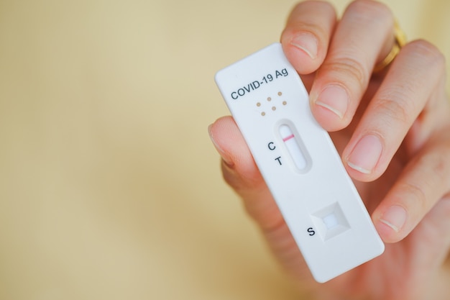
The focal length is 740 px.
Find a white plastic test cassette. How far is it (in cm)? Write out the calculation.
Pixel: (300, 164)
Endpoints: (246, 58), (351, 267)
Apparent size = sqrt((351 - 246)**2 + (267 - 58)**2) = 234 px
Real size ~ 7.0 cm
Depth = focal length * real size / apparent size = 740 * 7.0 / 234 = 22.1 cm
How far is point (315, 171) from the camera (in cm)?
22.1
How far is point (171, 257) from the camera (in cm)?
32.2
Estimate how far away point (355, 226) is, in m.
0.221
